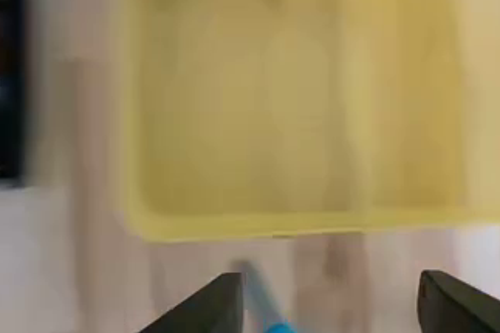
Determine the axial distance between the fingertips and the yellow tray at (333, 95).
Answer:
roughly 0.251 m
